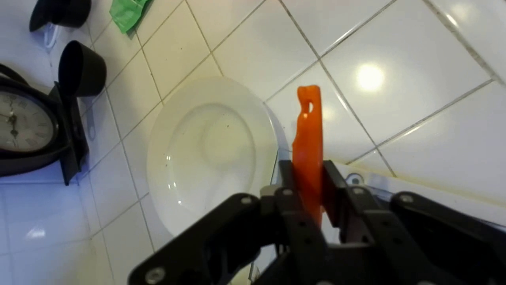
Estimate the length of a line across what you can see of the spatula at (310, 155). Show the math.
Real span ~ 1.7 cm
Edge pixels: (292, 155), (322, 155)
Span in the image = 322 - 292 = 30 px
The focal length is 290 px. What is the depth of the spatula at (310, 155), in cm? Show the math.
Depth = focal length * real span / span in the image = 290 * 1.7 / 30 = 16.4 cm
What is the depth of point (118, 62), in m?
0.520
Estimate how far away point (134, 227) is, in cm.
45.2
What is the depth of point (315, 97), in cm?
16.0
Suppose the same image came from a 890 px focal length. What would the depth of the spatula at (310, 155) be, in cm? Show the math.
Depth = focal length * real span / span in the image = 890 * 1.7 / 30 = 50.4 cm
